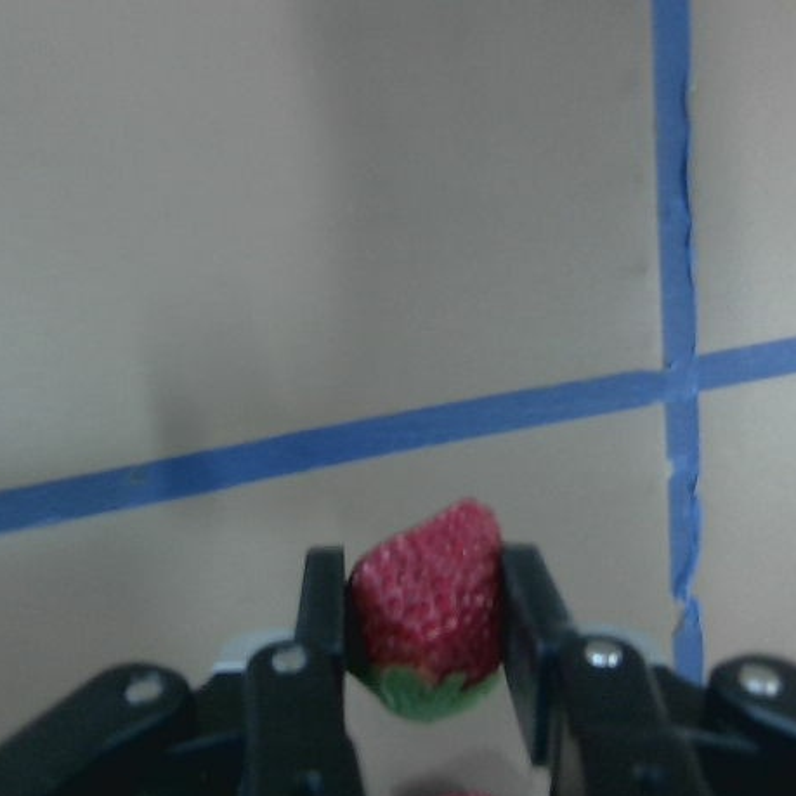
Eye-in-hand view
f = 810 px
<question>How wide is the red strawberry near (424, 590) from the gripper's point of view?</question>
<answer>approximately 2.7cm</answer>
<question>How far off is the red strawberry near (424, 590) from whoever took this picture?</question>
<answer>approximately 14.9cm</answer>
